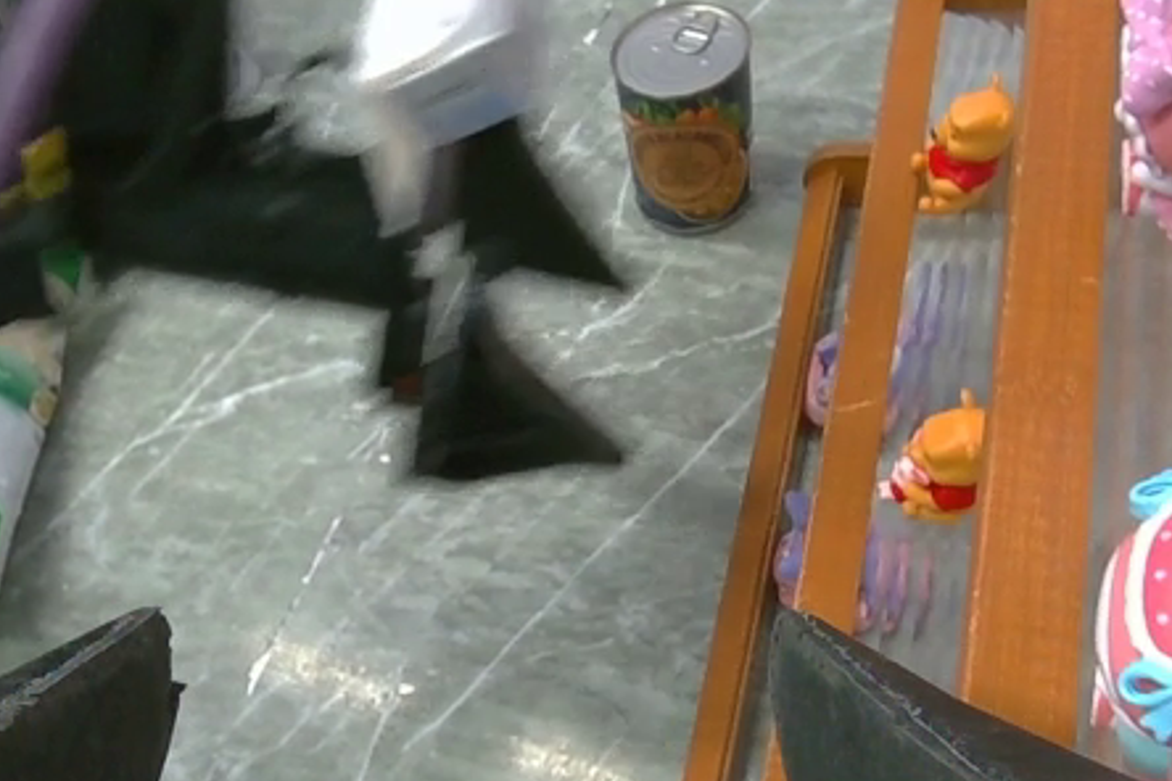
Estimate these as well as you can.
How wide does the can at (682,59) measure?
7.0 centimetres
